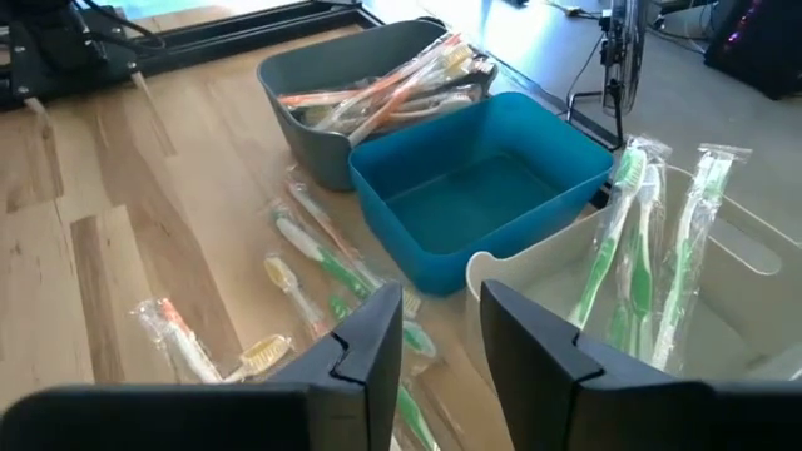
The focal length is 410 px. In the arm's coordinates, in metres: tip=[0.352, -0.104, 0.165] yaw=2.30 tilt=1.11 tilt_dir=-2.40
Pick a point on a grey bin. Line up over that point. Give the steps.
Grey bin: at (327, 64)
Where the gripper would land: below the image
Offset right in the image ≈ -0.096 m
Offset up in the image ≈ 0.335 m
Image right, in the arm's axes = (cos(yaw), sin(yaw)) = (cos(2.30), sin(2.30)) = (-0.666, 0.746)
Image up, in the arm's axes = (-sin(yaw), cos(yaw)) = (-0.746, -0.666)
Move = offset right * image right + offset up * image up = -0.096 * (-0.666, 0.746) + 0.335 * (-0.746, -0.666) = (-0.186, -0.295) m
Goal = tip + move = (0.352, -0.104) + (-0.186, -0.295) = (0.166, -0.399) m
Distance to move = sqrt((-0.186)^2 + (-0.295)^2) = 0.349 m
Already lined up (within 0.02 m)? 0.349 >= 0.02, so no
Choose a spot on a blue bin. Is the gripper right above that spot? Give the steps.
Blue bin: at (474, 182)
Where the gripper would land: below the image
Offset right in the image ≈ 0.048 m
Offset up in the image ≈ 0.235 m
Image right, in the arm's axes = (cos(yaw), sin(yaw)) = (cos(2.30), sin(2.30)) = (-0.666, 0.746)
Image up, in the arm's axes = (-sin(yaw), cos(yaw)) = (-0.746, -0.666)
Move = offset right * image right + offset up * image up = 0.048 * (-0.666, 0.746) + 0.235 * (-0.746, -0.666) = (-0.207, -0.121) m
Goal = tip + move = (0.352, -0.104) + (-0.207, -0.121) = (0.145, -0.225) m
Distance to move = sqrt((-0.207)^2 + (-0.121)^2) = 0.240 m
Lined up (within 0.02 m)? 0.240 >= 0.02, so no
